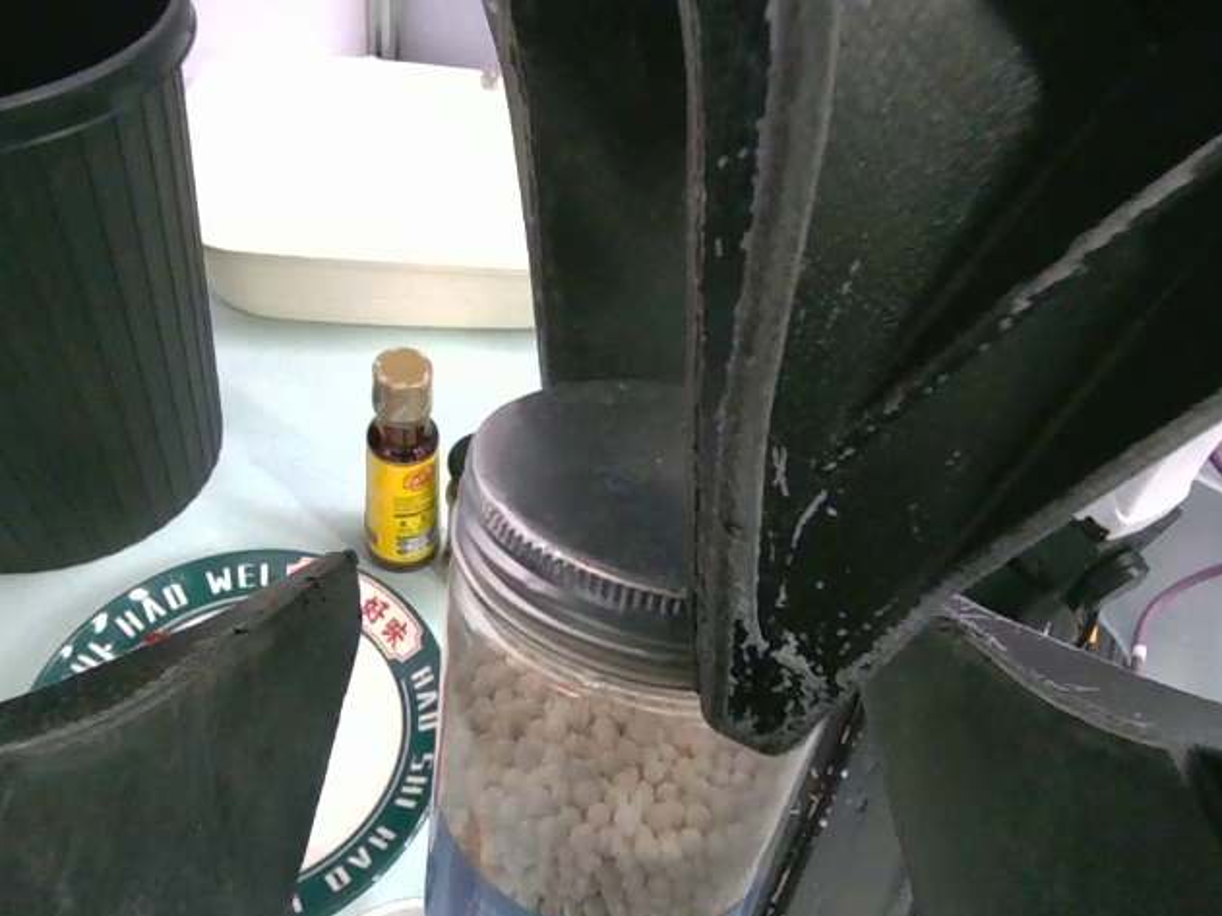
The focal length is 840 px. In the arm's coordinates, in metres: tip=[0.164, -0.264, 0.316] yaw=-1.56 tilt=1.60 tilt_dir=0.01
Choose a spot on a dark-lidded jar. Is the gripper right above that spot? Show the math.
Dark-lidded jar: pixel (607, 808)
Where the gripper would land: (601, 572)
Offset right in the picture ≈ -0.003 m
Offset up in the picture ≈ -0.047 m
Picture right, in the arm's axes = (cos(yaw), sin(yaw)) = (cos(-1.56), sin(-1.56)) = (0.011, -1.000)
Picture up, in the arm's axes = (-sin(yaw), cos(yaw)) = (1.000, 0.011)
Move = offset right × picture right + offset up × picture up = -0.003 × (0.011, -1.000) + (-0.047) × (1.000, 0.011) = (-0.047, 0.002) m
New position = tip + move = (0.164, -0.264) + (-0.047, 0.002) = (0.117, -0.262) m
Length of the move = √((-0.047)² + 0.002²) = 0.047 m
Lined up (within 0.02 m)? 0.047 ≥ 0.02, so no
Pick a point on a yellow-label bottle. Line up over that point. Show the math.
Yellow-label bottle: pixel (401, 436)
Where the gripper would land: (601, 572)
Offset right in the picture ≈ -0.069 m
Offset up in the picture ≈ 0.201 m
Picture right, in the arm's axes = (cos(yaw), sin(yaw)) = (cos(-1.56), sin(-1.56)) = (0.011, -1.000)
Picture up, in the arm's axes = (-sin(yaw), cos(yaw)) = (1.000, 0.011)
Move = offset right × picture right + offset up × picture up = -0.069 × (0.011, -1.000) + 0.201 × (1.000, 0.011) = (0.200, 0.071) m
New position = tip + move = (0.164, -0.264) + (0.200, 0.071) = (0.364, -0.193) m
Length of the move = √(0.200² + 0.071²) = 0.212 m
Lined up before the move (within 0.02 m)? 0.212 ≥ 0.02, so no
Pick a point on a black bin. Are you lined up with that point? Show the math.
Black bin: pixel (2, 405)
Where the gripper would land: (601, 572)
Offset right in the picture ≈ -0.232 m
Offset up in the picture ≈ 0.171 m
Picture right, in the arm's axes = (cos(yaw), sin(yaw)) = (cos(-1.56), sin(-1.56)) = (0.011, -1.000)
Picture up, in the arm's axes = (-sin(yaw), cos(yaw)) = (1.000, 0.011)
Move = offset right × picture right + offset up × picture up = -0.232 × (0.011, -1.000) + 0.171 × (1.000, 0.011) = (0.168, 0.234) m
New position = tip + move = (0.164, -0.264) + (0.168, 0.234) = (0.332, -0.030) m
Length of the move = √(0.168² + 0.234²) = 0.288 m
Lined up (within 0.02 m)? 0.288 ≥ 0.02, so no
